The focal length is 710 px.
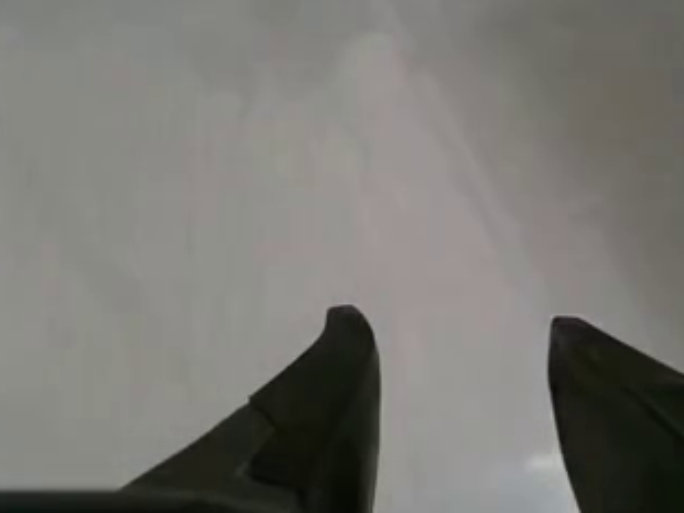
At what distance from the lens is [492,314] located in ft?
0.791

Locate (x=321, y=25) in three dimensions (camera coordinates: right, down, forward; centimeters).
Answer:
(-1.0, -11.4, 34.6)

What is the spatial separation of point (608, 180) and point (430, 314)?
0.089 metres

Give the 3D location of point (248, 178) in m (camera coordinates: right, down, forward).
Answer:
(-0.038, -0.032, 0.296)

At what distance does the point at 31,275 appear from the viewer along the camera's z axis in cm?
28.5

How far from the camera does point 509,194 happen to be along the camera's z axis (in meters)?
0.269

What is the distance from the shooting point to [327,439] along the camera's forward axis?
69 millimetres

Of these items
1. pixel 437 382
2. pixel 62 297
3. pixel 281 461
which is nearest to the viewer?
pixel 281 461

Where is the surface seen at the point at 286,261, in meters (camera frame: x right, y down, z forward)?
(-0.020, 0.002, 0.268)

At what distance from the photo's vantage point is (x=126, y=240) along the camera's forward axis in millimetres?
287

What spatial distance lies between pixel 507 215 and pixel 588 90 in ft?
0.250

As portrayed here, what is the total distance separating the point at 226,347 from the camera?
252 millimetres

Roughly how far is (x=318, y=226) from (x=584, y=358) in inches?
7.58

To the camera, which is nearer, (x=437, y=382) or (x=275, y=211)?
(x=437, y=382)

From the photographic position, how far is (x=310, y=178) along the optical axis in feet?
0.951

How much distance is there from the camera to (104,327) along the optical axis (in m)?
0.266

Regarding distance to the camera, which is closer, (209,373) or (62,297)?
(209,373)

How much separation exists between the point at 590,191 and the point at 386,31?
13.2 cm

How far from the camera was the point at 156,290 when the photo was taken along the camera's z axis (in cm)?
27.1

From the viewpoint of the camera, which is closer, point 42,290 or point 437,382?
point 437,382

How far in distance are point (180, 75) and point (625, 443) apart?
0.304 metres

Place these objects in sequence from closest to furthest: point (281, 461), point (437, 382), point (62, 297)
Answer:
point (281, 461), point (437, 382), point (62, 297)

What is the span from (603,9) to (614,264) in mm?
144
